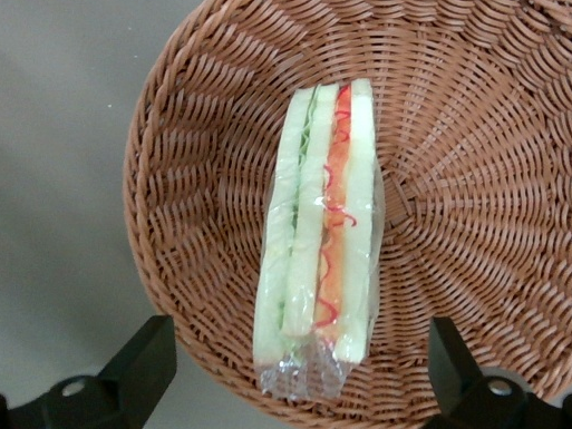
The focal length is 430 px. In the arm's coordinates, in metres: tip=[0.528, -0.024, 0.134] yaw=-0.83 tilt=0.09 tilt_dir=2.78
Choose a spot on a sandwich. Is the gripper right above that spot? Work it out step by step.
Sandwich: pixel (318, 242)
Where the gripper would land: (311, 302)
Gap right in the picture ~ 0.001 m
Gap up in the picture ~ 0.019 m
Picture right, in the arm's axes = (cos(yaw), sin(yaw)) = (cos(-0.83), sin(-0.83)) = (0.675, -0.738)
Picture up, in the arm's axes = (-sin(yaw), cos(yaw)) = (0.738, 0.675)
Move = gap right * picture right + gap up * picture up = 0.001 * (0.675, -0.738) + 0.019 * (0.738, 0.675) = (0.015, 0.012) m
New position = tip + move = (0.528, -0.024) + (0.015, 0.012) = (0.543, -0.012) m
Distance to move = sqrt(0.015**2 + 0.012**2) = 0.019 m
Lined up (within 0.02 m)? 0.019 < 0.02, so yes
